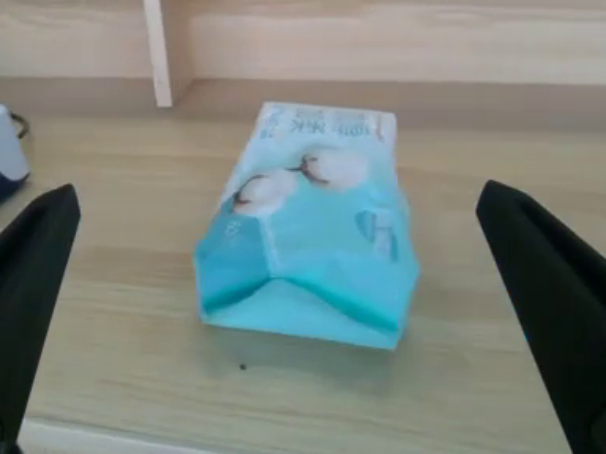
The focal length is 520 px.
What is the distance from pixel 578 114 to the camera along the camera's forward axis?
52.7 centimetres

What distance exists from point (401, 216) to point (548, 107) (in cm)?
33.6

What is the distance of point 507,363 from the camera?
27.2 cm

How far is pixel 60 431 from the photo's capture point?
0.24 m

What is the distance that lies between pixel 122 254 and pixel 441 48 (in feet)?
1.38

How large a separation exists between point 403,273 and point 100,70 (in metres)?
0.55

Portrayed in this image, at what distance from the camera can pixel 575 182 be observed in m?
0.42

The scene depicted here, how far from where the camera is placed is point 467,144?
48.1cm

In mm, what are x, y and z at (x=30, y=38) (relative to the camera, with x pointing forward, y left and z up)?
(636, 357, 248)

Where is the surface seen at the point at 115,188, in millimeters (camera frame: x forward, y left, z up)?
(418, 158, 32)

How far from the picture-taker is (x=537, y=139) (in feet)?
1.60

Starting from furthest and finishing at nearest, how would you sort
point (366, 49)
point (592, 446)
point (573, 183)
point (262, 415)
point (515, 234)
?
point (366, 49) → point (573, 183) → point (262, 415) → point (515, 234) → point (592, 446)

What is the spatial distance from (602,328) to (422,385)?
7.27 inches

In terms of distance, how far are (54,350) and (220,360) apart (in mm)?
95

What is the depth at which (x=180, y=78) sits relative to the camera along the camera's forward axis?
0.58 meters

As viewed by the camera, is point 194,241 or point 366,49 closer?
point 194,241

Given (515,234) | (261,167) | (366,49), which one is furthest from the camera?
(366,49)

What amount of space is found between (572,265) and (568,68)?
0.56 meters

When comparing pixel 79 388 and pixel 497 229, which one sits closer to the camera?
pixel 497 229

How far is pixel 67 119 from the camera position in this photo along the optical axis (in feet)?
1.78

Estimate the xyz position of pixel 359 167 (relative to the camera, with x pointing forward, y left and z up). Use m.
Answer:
(0.313, -0.032, 0.035)

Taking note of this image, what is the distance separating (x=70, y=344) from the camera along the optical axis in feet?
0.92

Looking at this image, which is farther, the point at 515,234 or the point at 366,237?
the point at 366,237
